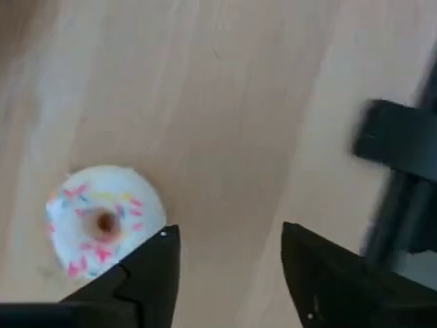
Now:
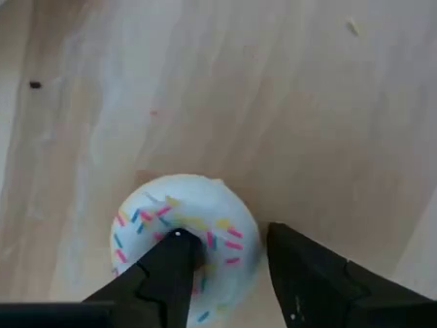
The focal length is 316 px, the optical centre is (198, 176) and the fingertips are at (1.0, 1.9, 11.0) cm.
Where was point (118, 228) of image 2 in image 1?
[51, 209]
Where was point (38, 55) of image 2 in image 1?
out of view
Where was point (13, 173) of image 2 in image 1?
out of view
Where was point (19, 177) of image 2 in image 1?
out of view
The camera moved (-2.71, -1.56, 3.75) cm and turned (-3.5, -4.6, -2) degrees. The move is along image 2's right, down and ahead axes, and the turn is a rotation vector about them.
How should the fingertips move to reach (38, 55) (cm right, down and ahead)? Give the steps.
In image 1: out of view, so can't triangulate
Depth: about 11.2 cm
Right of the camera = (x - centre x) * depth / focal length = (38 - 198) * 11.2 / 316 = -5.7 cm
Down from the camera = (y - centre y) * depth / focal length = (55 - 176) * 11.2 / 316 = -4.3 cm
Offset = (right, down, depth) - fingertips = (-5.7, -4.3, 11.2) - (1.0, 1.9, 11.0) = (-6.7, -6.2, 0.2) cm
Between the fingers? no
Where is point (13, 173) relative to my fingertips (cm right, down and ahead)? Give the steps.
In image 1: out of view, so can't triangulate
Depth: about 12.5 cm
Right of the camera = (x - centre x) * depth / focal length = (13 - 198) * 12.5 / 316 = -7.3 cm
Down from the camera = (y - centre y) * depth / focal length = (173 - 176) * 12.5 / 316 = -0.1 cm
Offset = (right, down, depth) - fingertips = (-7.3, -0.1, 12.5) - (1.0, 1.9, 11.0) = (-8.3, -2.0, 1.5) cm
Between the fingers? no
